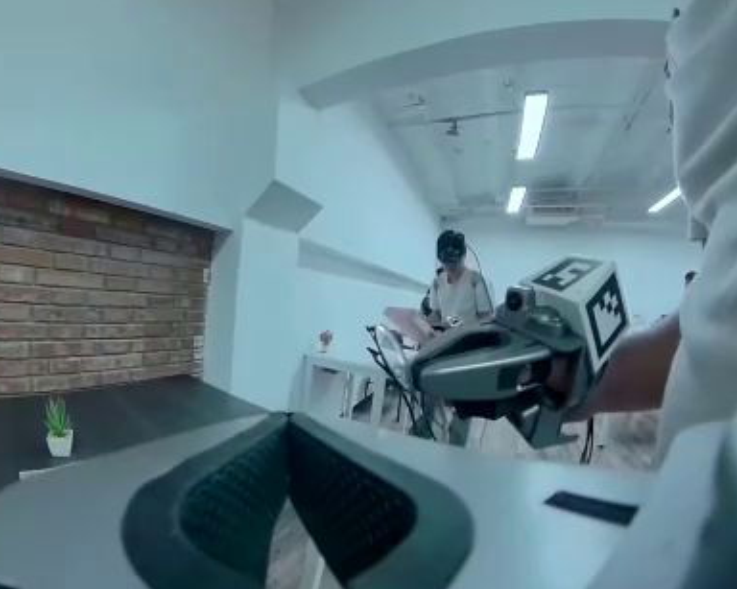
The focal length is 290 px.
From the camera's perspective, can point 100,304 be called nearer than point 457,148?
Yes

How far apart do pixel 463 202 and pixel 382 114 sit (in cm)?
293.0

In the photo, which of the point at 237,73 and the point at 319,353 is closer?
the point at 237,73

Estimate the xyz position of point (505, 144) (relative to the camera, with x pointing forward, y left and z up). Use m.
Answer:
(3.427, -1.811, 1.808)

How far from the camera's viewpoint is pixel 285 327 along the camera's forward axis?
4.596 ft

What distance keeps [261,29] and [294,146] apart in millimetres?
814

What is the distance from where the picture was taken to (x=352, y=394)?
262.5 cm

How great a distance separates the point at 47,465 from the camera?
0.307m

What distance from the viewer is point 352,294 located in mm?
2610

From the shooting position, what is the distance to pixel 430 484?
66mm

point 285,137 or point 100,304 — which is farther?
point 285,137

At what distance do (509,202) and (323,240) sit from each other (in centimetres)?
388.3

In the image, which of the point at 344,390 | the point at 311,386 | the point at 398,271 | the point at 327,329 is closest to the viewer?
the point at 311,386

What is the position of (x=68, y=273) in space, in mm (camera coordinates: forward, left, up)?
(596, 927, 49)

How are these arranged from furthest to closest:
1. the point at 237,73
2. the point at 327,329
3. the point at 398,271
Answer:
the point at 398,271
the point at 327,329
the point at 237,73

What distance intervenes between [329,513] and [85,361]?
109.1cm

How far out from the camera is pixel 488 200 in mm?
5121

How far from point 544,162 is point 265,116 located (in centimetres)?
420.0

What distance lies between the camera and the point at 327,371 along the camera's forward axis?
2.167 m

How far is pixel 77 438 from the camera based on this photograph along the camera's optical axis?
43.1 cm

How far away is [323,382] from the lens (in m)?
2.139

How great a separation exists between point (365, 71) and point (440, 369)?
1325 millimetres

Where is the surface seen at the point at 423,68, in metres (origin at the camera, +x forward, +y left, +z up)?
(1.058, -0.286, 0.936)
